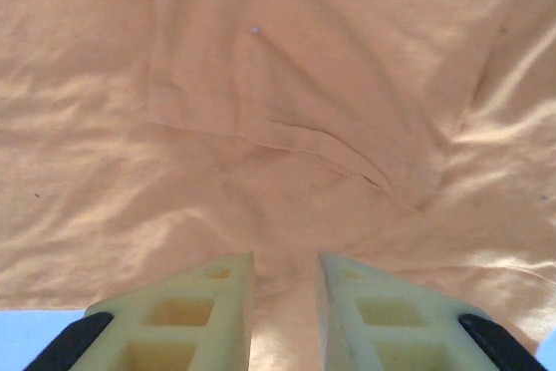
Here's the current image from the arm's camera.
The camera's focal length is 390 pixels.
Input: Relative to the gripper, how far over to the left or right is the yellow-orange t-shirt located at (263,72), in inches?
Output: Left 0.4 in
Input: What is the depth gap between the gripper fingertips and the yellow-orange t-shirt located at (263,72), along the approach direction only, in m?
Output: About 0.129 m
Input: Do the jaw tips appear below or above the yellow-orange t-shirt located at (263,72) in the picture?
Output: Below
